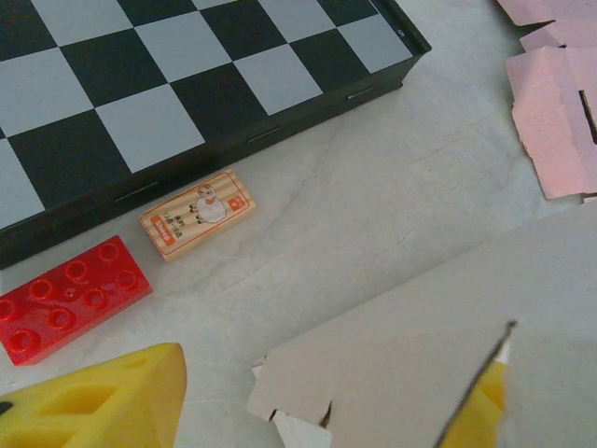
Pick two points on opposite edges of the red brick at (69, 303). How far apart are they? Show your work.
Physical span ~ 3.3 cm
Endpoints: (49, 271), (86, 330)
Span in pixels = sqrt((86 - 49)**2 + (330 - 271)**2) = 70 px
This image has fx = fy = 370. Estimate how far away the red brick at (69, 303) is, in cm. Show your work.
Depth = focal length * physical span / span in pixels = 370 * 3.3 / 70 = 17.4 cm
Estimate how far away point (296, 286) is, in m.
0.22
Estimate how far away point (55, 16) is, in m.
0.19
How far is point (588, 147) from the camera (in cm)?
30.4
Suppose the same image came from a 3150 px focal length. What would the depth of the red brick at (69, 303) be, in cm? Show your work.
Depth = focal length * physical span / span in pixels = 3150 * 3.3 / 70 = 148.5 cm
